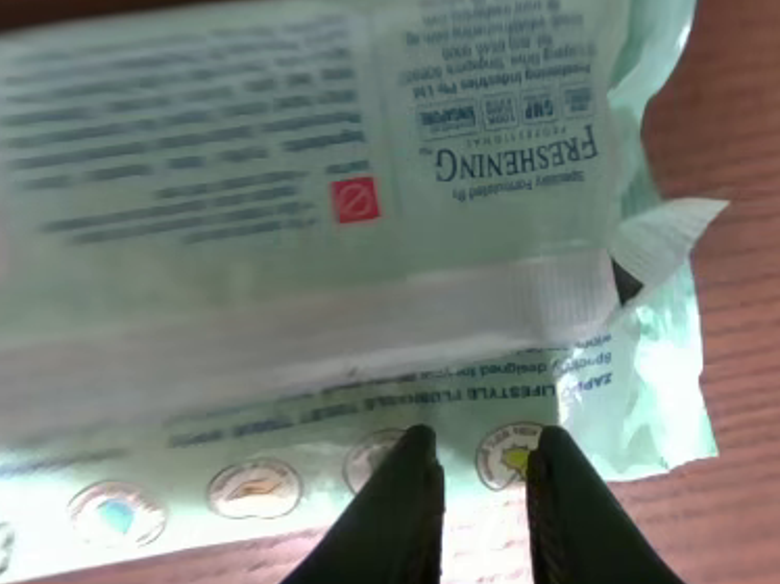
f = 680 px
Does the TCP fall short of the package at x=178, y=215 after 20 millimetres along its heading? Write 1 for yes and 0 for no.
0
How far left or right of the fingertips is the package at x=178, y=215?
left by 3.8 centimetres
